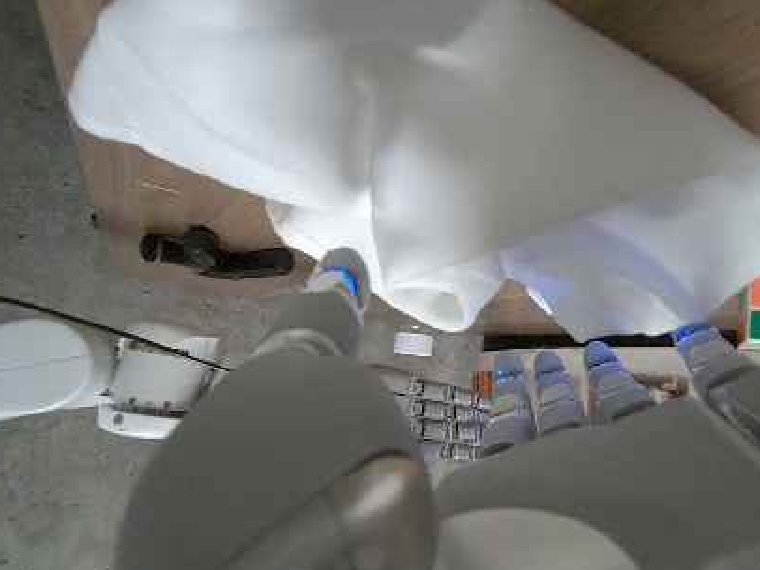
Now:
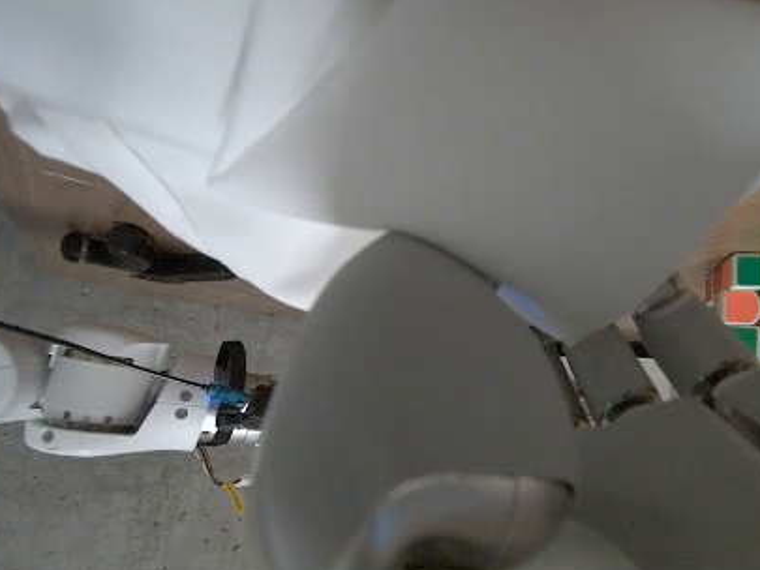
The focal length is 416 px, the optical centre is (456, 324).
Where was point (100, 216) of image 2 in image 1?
[175, 220]
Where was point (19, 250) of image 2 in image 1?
[91, 251]
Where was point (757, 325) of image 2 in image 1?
out of view
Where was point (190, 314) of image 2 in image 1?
[238, 308]
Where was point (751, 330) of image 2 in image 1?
out of view
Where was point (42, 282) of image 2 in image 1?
[110, 280]
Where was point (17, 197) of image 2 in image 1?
[110, 205]
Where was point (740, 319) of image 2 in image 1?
out of view
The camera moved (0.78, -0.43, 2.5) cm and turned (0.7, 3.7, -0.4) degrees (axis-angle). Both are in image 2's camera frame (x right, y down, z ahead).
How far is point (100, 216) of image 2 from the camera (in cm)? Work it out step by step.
Same point in image 1: (175, 220)
Lens distortion: small, but non-square pixels can throw off triangulation
Depth ≈ 29.8 cm
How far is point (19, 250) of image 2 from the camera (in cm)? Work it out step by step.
Same point in image 1: (91, 251)
Lens distortion: small
With the camera's turn undone = (91, 251) rotated by (-0.7, -3.7, 0.4) degrees = (42, 249)
Parallax in x = 42 − 19 = 23 px
Pixels from centre = 42 − 456 = -414 px
Depth = (focal length × move right − pixels from centre × move ahead) / parallax = (416 × 0.78 − (-414) × 2.5) / 23 = (324.48 − (-1035)) / 23 = 1359.48 / 23 = 59.1 cm
